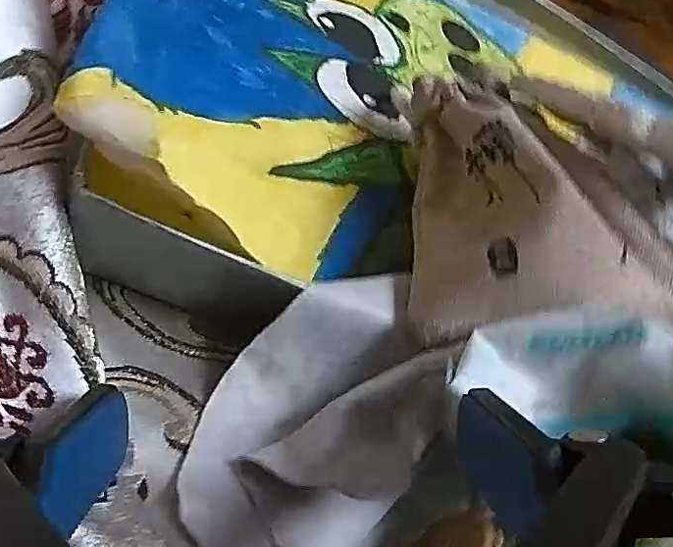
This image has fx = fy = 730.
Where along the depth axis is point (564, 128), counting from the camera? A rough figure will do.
about 10 inches

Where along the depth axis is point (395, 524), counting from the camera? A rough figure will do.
about 7 inches

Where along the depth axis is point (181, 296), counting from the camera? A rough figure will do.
about 8 inches

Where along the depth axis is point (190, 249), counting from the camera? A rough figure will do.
about 7 inches

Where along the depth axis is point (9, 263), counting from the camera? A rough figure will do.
about 7 inches

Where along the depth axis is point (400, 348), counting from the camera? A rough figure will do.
about 8 inches

